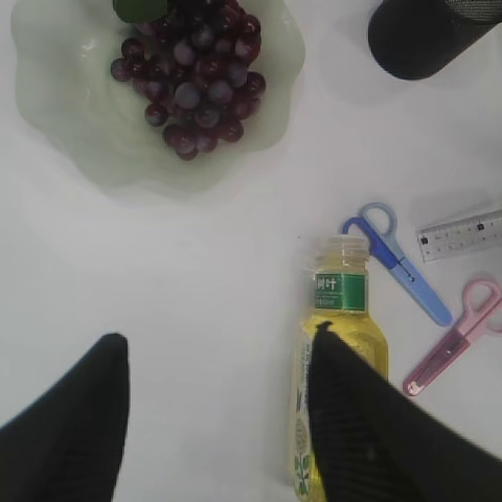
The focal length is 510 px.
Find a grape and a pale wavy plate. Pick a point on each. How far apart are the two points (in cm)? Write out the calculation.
Grape: pixel (187, 96), depth: about 37.4 cm
Pale wavy plate: pixel (67, 39), depth: about 41.9 cm
Difference across the image: about 11.5 cm
Depth difference = 41.9 - 37.4 = 4.5 cm
Total distance = sqrt(difference across the image^2 + depth difference^2) = sqrt(11.5^2 + 4.5^2) = 12.3 cm
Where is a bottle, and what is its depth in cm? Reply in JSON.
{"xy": [341, 274], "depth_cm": 39.4}
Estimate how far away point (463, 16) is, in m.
0.367
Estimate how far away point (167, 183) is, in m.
0.419
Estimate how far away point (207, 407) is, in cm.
42.2
